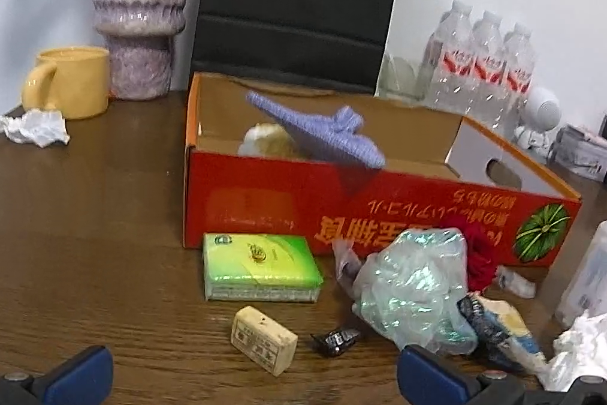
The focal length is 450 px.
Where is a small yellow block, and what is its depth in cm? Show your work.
Pixel: (259, 336)
Endpoints: (233, 321), (292, 359)
Span in pixels = sqrt((292 - 233)^2 + (359 - 321)^2) = 70 px
True span ≈ 3.4 cm
Distance = focal length * true span / span in pixels = 450 * 3.4 / 70 = 21.9 cm
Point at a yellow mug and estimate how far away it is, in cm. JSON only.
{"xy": [66, 81], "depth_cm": 46.7}
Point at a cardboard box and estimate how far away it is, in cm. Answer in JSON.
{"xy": [449, 165], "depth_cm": 52.1}
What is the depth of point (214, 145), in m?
0.462
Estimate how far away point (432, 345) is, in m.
0.220
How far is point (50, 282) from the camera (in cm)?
24.7
